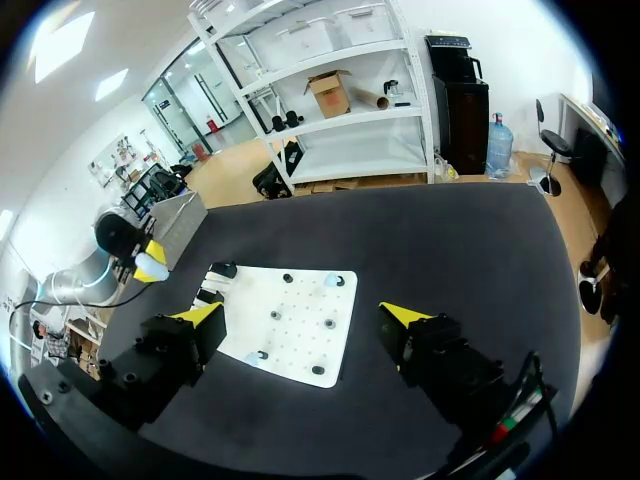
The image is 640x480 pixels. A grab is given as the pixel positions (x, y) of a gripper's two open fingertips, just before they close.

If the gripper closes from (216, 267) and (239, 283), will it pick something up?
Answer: Yes

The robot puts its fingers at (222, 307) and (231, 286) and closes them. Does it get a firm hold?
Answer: No

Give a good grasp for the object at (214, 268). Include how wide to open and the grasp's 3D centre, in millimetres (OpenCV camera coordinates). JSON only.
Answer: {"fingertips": [[213, 278], [245, 268]], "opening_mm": 78, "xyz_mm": [-147, 75, 370]}

